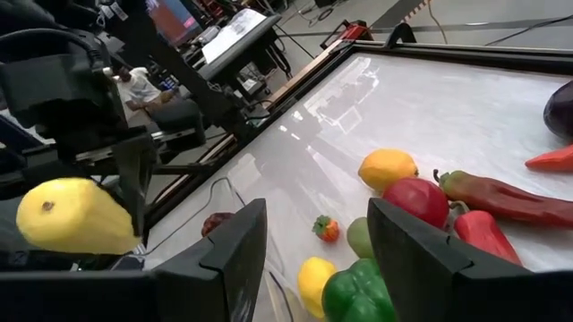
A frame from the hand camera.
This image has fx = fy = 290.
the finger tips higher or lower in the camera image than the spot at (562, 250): higher
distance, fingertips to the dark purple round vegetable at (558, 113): 32.3 cm
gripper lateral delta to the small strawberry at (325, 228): right 3.6 cm
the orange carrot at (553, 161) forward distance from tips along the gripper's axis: 17.6 cm
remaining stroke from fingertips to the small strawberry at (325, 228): 23.6 cm
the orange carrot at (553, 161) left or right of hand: right
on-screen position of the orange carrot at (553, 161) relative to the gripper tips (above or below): above
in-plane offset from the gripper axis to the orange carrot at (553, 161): right 25.2 cm, down 4.2 cm
